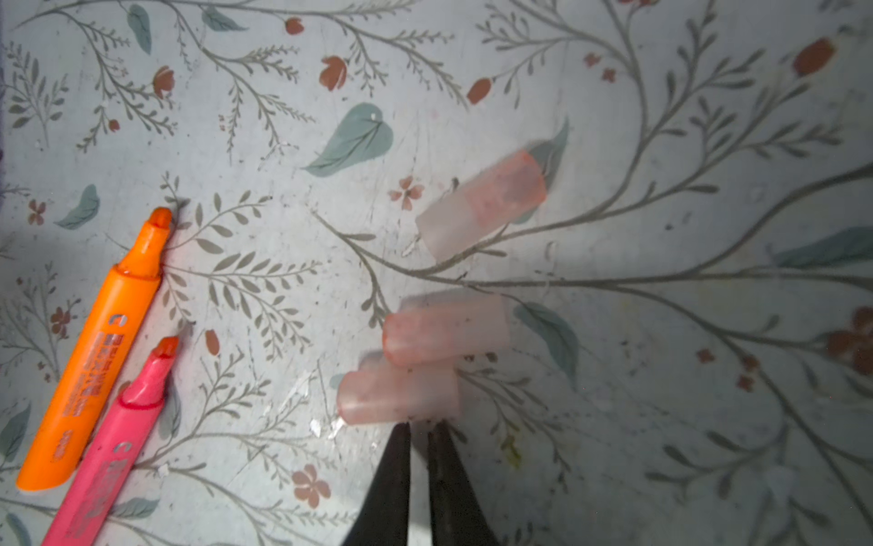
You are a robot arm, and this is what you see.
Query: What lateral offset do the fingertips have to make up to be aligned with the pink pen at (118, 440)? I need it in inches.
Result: 4 to the left
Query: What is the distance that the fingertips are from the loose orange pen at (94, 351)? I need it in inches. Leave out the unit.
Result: 5
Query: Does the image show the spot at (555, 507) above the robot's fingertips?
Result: no
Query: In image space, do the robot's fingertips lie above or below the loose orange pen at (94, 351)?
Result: below
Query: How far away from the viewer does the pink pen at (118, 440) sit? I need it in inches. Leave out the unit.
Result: 4
